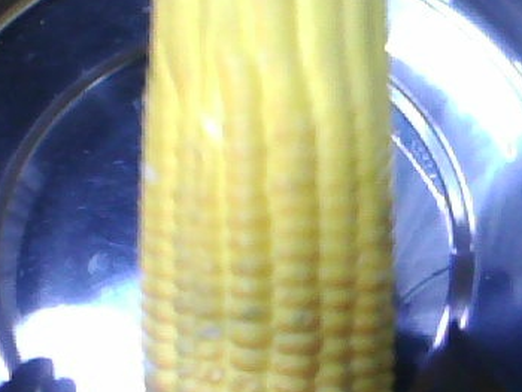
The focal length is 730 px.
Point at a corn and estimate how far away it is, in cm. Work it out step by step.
Pixel: (267, 251)
Opposite edges: (142, 222), (388, 219)
Size in pixels = √((388 − 142)² + (222 − 219)²) = 246 px
Physical size ≈ 4.0 cm
Distance from the camera = focal length × physical size ÷ size in pixels = 730 × 4.0 ÷ 246 = 11.9 cm
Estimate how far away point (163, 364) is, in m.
0.119
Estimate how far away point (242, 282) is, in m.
0.111
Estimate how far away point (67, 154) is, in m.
0.201
